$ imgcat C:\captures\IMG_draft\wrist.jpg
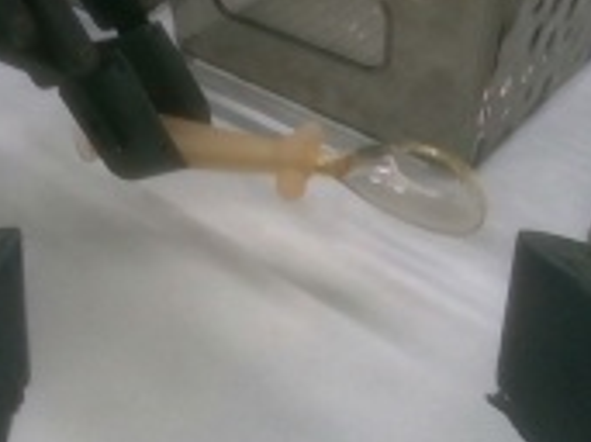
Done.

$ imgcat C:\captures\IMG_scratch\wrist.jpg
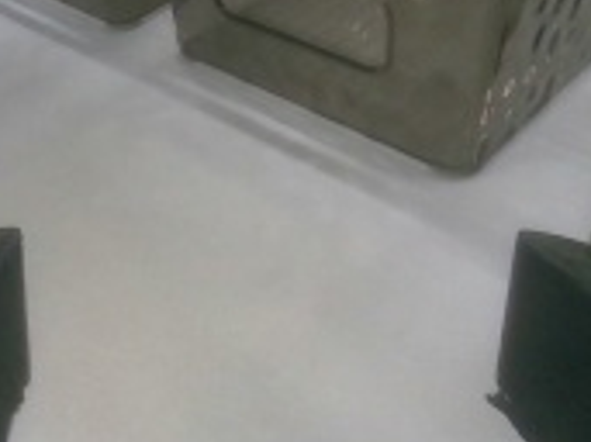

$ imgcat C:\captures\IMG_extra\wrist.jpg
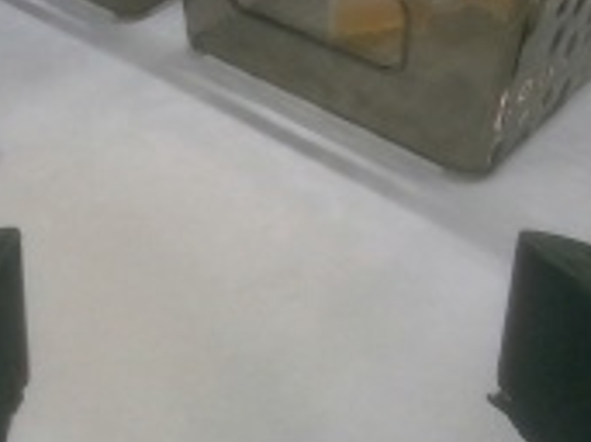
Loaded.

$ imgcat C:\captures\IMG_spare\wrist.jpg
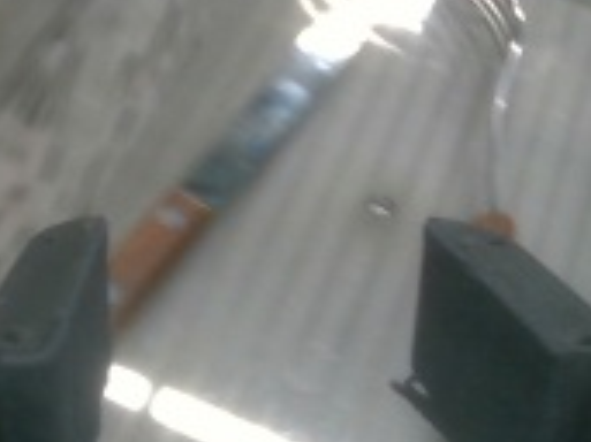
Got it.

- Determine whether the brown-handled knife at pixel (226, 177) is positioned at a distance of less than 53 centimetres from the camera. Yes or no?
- Yes.
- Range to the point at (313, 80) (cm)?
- It's about 24.8 centimetres away.
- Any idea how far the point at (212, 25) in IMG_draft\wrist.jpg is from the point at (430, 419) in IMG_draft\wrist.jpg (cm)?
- Around 18.6 centimetres, point to point.
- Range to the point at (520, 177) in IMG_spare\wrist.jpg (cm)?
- Roughly 24.1 centimetres from the viewpoint.
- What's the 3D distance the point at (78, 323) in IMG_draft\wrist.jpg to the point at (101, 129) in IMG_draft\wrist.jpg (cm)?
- Looks like 6.1 centimetres.
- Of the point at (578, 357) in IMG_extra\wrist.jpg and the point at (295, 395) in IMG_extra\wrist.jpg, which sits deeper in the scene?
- The point at (295, 395) in IMG_extra\wrist.jpg is further.
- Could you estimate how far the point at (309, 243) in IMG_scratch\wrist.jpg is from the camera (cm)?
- Roughly 25.4 centimetres.
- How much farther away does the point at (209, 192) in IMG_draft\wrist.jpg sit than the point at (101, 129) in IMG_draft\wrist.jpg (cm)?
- 5.6 centimetres behind.
